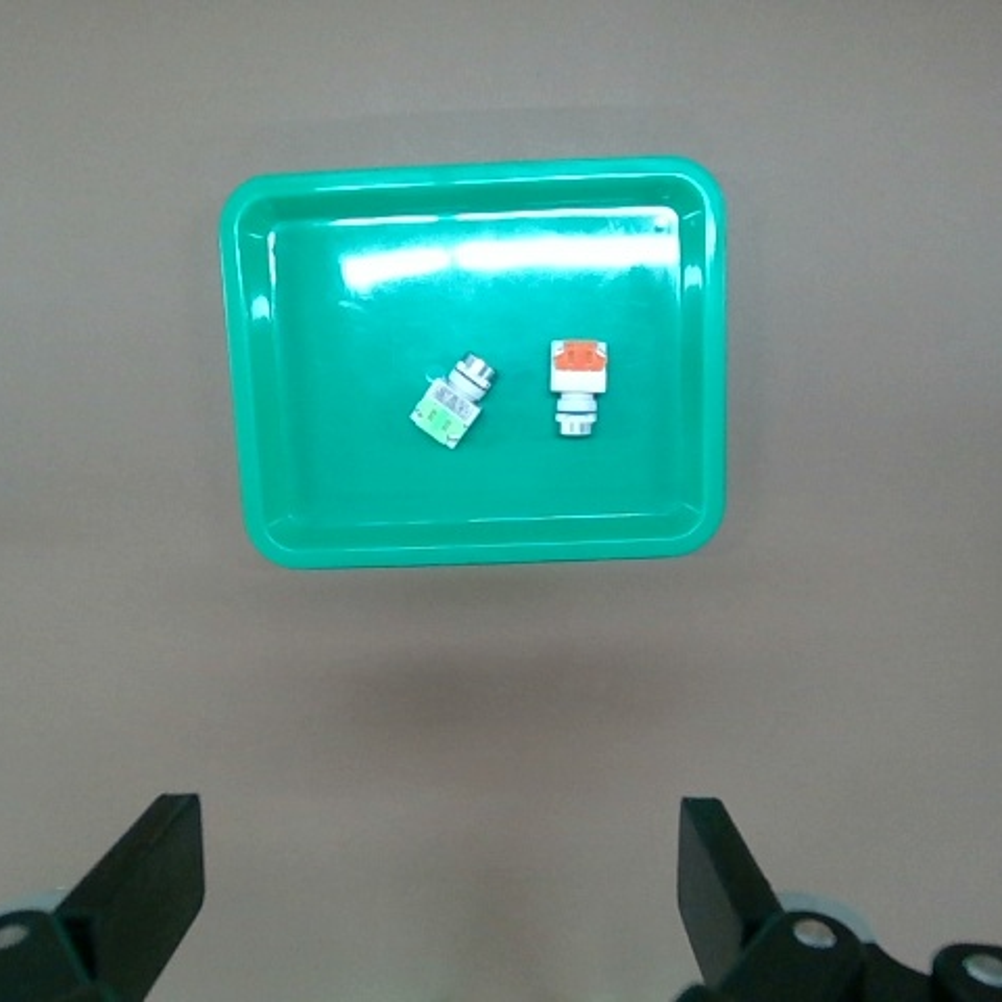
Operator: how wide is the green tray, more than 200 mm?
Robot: yep
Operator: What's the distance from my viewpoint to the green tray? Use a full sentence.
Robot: From the lens, the green tray is about 560 mm away.
